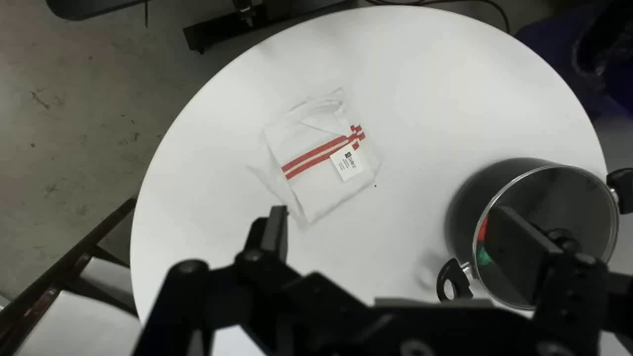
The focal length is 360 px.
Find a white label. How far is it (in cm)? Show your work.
Location: (346, 157)
Opposite edges: (340, 149), (355, 174)
Size in pixels = √((355 - 340)² + (174 - 149)²) = 29 px
Actual size ≈ 5.1 cm
Depth = focal length · actual size / size in pixels = 360 · 5.1 / 29 = 63.3 cm
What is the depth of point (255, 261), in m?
0.11
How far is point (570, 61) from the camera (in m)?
1.07
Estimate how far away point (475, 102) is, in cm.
61.5
